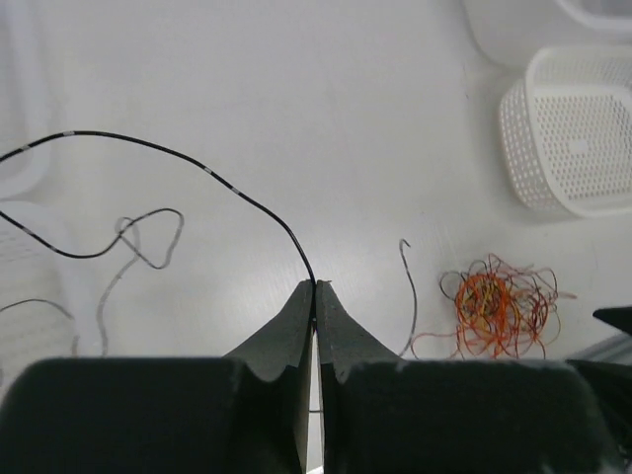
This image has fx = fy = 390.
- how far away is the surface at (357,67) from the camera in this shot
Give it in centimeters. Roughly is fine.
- The depth is 54 centimeters.
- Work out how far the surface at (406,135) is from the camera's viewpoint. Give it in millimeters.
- Roughly 540 millimeters from the viewpoint.
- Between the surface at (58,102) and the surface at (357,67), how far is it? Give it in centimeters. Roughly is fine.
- Around 37 centimeters, point to point.
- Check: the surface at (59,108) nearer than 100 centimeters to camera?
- Yes.
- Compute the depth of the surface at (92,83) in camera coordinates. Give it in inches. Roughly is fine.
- About 17 inches from the camera.
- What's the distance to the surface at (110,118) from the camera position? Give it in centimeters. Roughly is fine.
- Around 44 centimeters.
